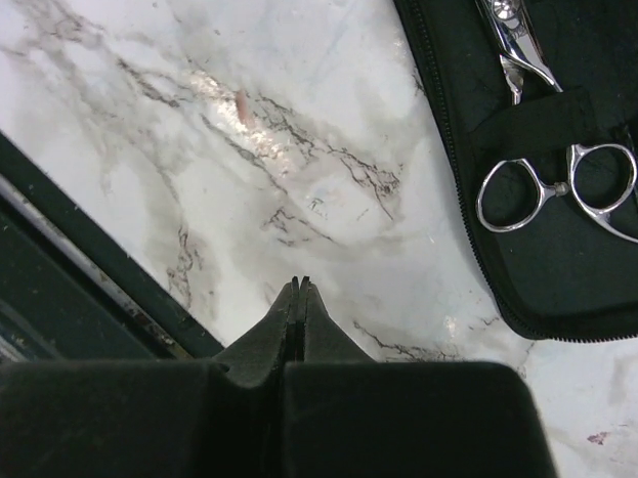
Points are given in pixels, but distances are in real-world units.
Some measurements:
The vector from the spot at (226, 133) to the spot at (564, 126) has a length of 13 centimetres.
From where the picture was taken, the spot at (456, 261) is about 17 centimetres away.
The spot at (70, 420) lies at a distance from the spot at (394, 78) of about 15 centimetres.
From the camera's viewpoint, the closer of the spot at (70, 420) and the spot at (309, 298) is the spot at (70, 420).
